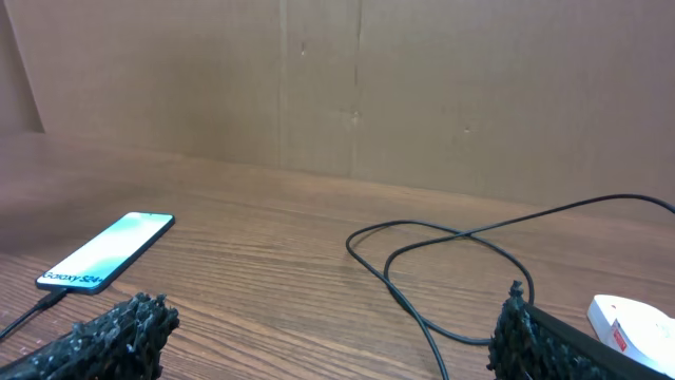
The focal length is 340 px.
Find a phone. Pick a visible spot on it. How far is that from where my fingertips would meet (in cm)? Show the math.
Where the fingertips would meet: at (333, 314), depth ~ 9.5 cm
Phone: at (95, 264), depth ~ 39.2 cm
Forward = object depth - fingertip depth = 39.2 - 9.5 = 29.7 cm
Right of the fingertips ~ -27.6 cm
Down from the fingertips ~ 5.3 cm
Distance = sqrt(forward**2 + right**2 + down**2) = sqrt(29.7**2 + (-27.6)**2 + 5.3**2) = 40.9 cm
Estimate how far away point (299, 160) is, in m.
0.690
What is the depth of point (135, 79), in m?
0.737
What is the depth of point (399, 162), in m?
0.631
